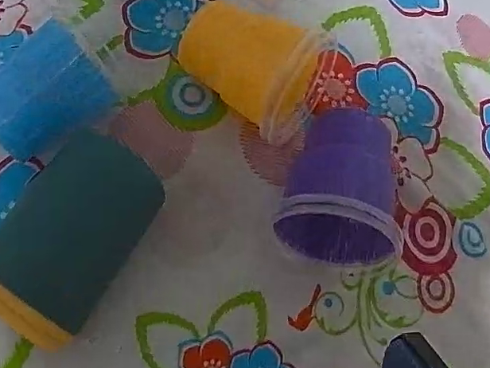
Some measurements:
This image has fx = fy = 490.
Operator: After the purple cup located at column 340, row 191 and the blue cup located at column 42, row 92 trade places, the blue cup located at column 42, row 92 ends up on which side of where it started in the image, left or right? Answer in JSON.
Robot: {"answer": "right"}
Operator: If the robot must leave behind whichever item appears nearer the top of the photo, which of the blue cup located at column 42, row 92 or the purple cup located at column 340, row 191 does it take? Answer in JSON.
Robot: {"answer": "the purple cup"}
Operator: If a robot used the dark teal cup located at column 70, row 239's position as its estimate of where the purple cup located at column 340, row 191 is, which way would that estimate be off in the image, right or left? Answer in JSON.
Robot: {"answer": "left"}
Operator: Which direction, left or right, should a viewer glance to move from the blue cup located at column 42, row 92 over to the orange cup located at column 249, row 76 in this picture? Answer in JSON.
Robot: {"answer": "right"}
